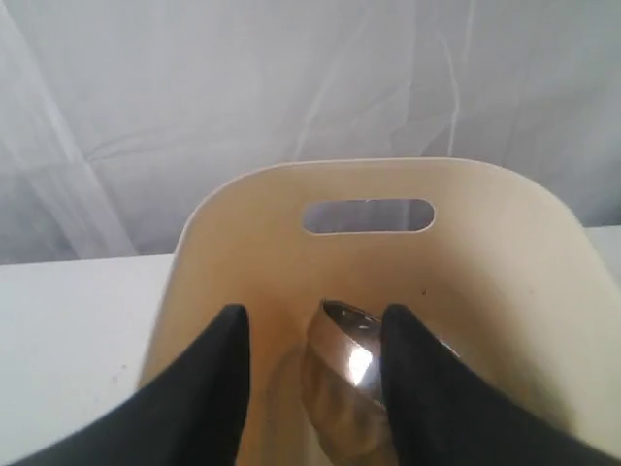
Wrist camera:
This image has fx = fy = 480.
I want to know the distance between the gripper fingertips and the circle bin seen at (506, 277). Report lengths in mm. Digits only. 177
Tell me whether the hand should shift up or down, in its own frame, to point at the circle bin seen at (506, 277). down
